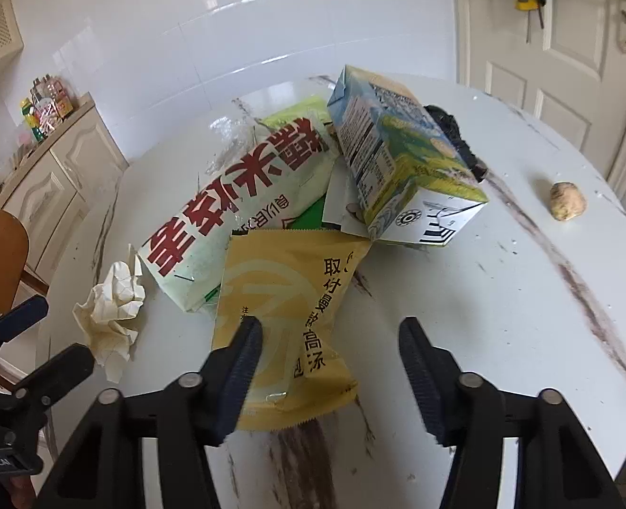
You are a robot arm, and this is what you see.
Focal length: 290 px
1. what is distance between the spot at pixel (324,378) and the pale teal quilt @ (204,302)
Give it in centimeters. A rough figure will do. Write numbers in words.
Not in frame.
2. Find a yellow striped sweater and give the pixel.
No yellow striped sweater in view.
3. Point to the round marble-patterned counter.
(544,324)
